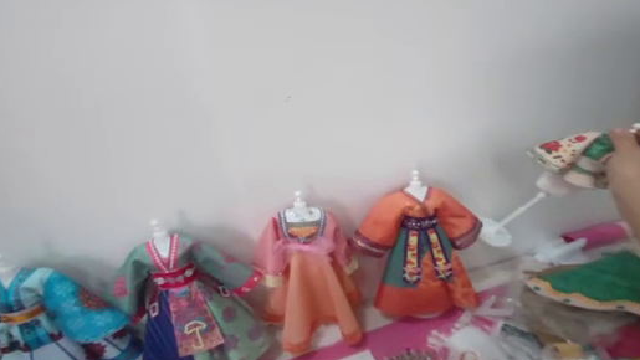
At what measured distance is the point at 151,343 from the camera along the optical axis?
482 mm

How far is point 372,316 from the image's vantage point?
58.9cm

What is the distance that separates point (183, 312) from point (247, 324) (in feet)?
0.272

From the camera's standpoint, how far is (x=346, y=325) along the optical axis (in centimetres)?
51.5

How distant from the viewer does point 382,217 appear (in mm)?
497

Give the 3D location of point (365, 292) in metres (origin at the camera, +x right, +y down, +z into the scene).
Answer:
(0.064, 0.212, 0.596)

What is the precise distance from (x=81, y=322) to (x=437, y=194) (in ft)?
1.436

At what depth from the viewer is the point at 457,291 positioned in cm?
54.9

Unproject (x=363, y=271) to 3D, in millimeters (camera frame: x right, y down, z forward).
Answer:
(61, 170, 587)

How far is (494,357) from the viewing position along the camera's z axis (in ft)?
1.527

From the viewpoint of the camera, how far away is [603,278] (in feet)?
1.780

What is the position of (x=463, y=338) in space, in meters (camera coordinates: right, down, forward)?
(0.166, 0.241, 0.492)

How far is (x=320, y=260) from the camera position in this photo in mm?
482

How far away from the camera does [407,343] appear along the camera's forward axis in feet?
1.726

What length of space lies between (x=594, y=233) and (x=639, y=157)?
37.3cm
